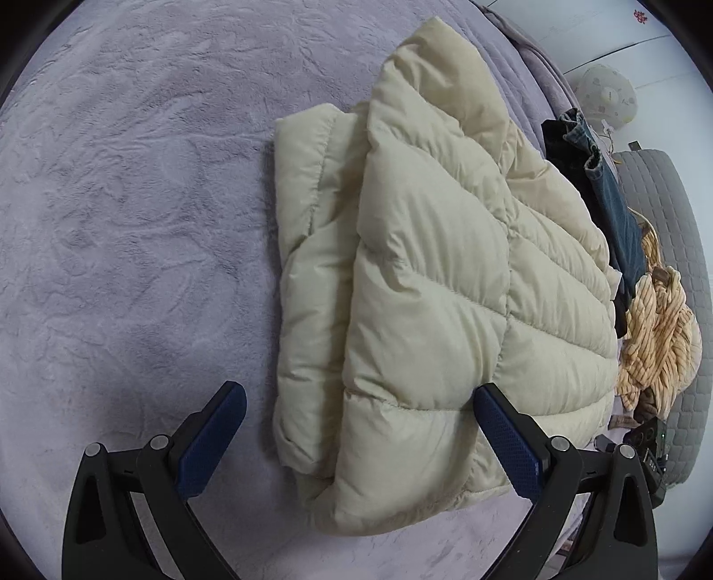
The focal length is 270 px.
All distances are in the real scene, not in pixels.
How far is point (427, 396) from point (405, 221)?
0.194 ft

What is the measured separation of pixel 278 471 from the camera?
0.105 m

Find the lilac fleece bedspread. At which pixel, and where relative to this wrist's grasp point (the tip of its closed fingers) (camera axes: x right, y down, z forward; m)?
[134,201], offset (-0.099, -0.079, -0.046)

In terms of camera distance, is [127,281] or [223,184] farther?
[223,184]

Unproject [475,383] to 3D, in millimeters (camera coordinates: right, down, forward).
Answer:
(47, 33, 101)

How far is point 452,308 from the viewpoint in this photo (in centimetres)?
9.3

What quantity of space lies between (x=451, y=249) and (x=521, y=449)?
0.072 meters

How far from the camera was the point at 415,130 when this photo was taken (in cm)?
9.3

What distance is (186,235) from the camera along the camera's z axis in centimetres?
9.8

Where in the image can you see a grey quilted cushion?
(669,214)

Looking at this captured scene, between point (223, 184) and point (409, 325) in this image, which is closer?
point (409, 325)

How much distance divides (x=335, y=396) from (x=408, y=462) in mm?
37

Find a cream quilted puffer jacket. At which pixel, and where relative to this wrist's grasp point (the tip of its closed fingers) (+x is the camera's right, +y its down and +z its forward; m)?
(437, 277), offset (0.027, -0.043, -0.039)

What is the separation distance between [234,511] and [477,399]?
12.1 centimetres

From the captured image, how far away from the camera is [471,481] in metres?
0.102

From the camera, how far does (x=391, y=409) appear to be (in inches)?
3.34

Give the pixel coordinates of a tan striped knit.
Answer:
(660, 326)

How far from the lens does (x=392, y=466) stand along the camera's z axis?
3.28 inches

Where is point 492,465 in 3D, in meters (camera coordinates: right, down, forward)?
(0.063, 0.077, 0.103)

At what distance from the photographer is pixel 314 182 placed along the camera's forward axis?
95 mm
